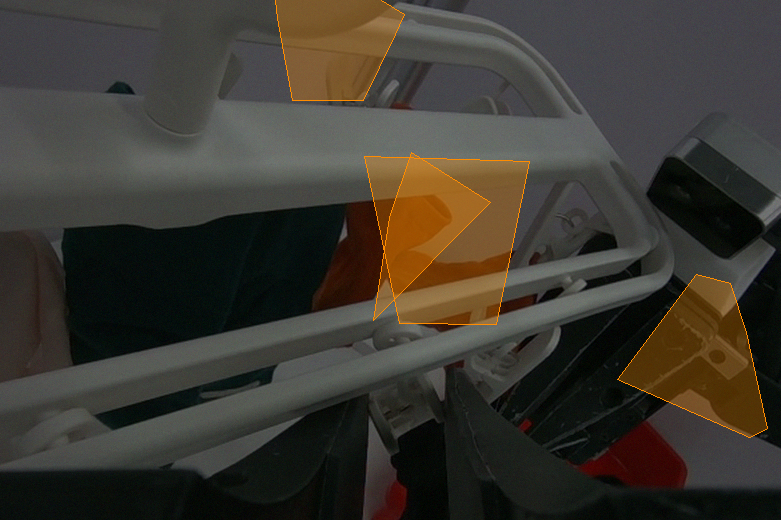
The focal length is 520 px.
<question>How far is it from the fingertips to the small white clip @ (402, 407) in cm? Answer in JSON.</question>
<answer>{"answer_cm": 0.8}</answer>
